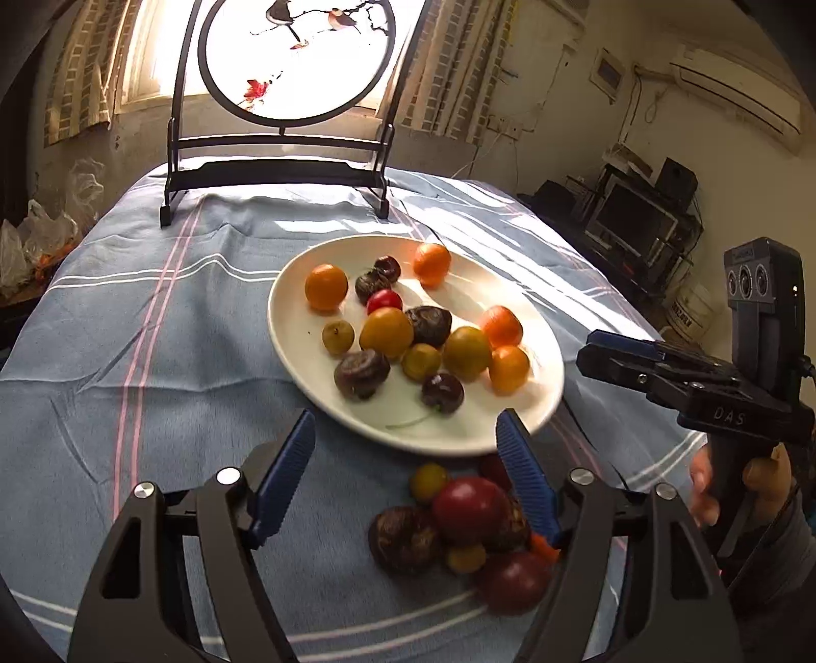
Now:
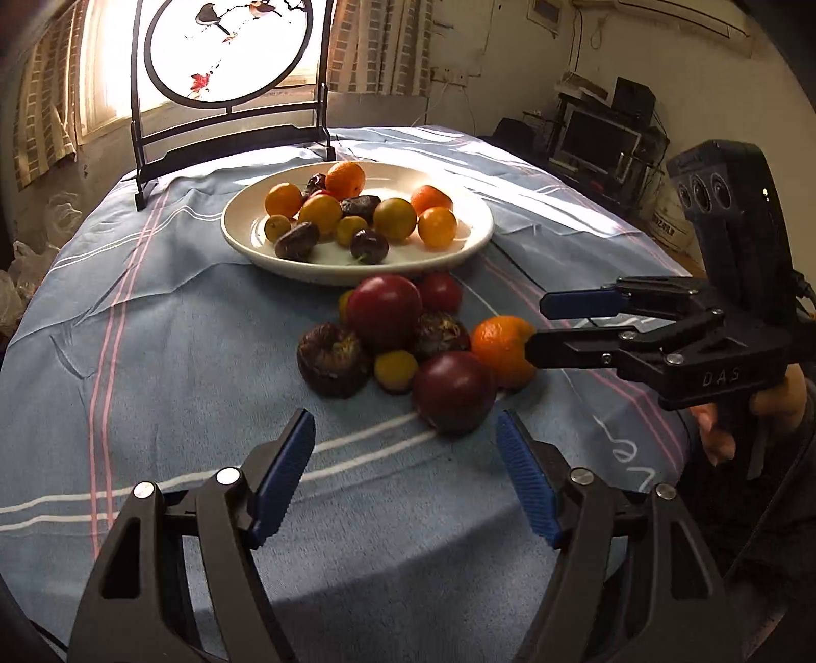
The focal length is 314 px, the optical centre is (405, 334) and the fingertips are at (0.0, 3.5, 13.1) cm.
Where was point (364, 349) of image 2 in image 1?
[441, 542]
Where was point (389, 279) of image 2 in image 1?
[480, 486]
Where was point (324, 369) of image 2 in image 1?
[403, 565]
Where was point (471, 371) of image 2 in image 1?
[536, 574]
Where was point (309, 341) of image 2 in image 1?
[389, 535]
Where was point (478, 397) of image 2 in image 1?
[537, 597]
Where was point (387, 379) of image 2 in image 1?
[457, 569]
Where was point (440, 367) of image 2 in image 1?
[512, 571]
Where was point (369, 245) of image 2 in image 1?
[443, 395]
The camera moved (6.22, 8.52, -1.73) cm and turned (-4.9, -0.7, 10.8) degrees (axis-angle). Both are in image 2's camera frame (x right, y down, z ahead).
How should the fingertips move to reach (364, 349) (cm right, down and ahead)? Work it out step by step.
Same point in image 1: (441, 542)
Lens distortion: too large to triangulate
Depth by eye: about 16.7 cm
Right of the camera = (x - centre x) * depth / focal length = (364 - 405) * 16.7 / 314 = -2.2 cm
Down from the camera = (y - centre y) * depth / focal length = (349 - 334) * 16.7 / 314 = 0.8 cm
Offset = (right, down, depth) - fingertips = (-2.2, 0.8, 16.7) - (0.0, 3.5, 13.1) = (-2.2, -2.7, 3.6) cm
Between the fingers? no
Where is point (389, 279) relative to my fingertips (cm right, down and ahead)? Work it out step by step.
Same point in image 1: (480, 486)
Lens distortion: too large to triangulate
Depth by eye: about 16.2 cm
Right of the camera = (x - centre x) * depth / focal length = (389 - 405) * 16.2 / 314 = -0.8 cm
Down from the camera = (y - centre y) * depth / focal length = (279 - 334) * 16.2 / 314 = -2.8 cm
Offset = (right, down, depth) - fingertips = (-0.8, -2.8, 16.2) - (0.0, 3.5, 13.1) = (-0.8, -6.3, 3.1) cm
Between the fingers? no
